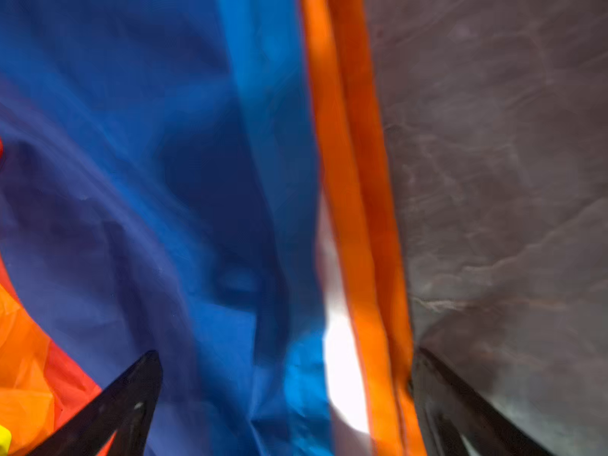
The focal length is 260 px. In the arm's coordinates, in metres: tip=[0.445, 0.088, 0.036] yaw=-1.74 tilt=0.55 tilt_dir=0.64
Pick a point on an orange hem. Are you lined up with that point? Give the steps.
Orange hem: at (355, 198)
Where the gripper would land: (295, 341)
Gap right in the image ≈ 0.024 m
Gap up in the image ≈ 0.058 m
Image right, in the arm's axes = (cos(yaw), sin(yaw)) = (cos(-1.74), sin(-1.74)) = (-0.168, -0.986)
Image up, in the arm's axes = (-sin(yaw), cos(yaw)) = (0.986, -0.168)
Move = gap right × image right + gap up × image up = 0.024 × (-0.168, -0.986) + 0.058 × (0.986, -0.168) = (0.053, -0.033) m
Target = tip + move = (0.445, 0.088) + (0.053, -0.033) = (0.498, 0.055) m
Distance to move = √(0.053² + (-0.033)²) = 0.062 m
Lined up (within 0.02 m)? 0.062 ≥ 0.02, so no
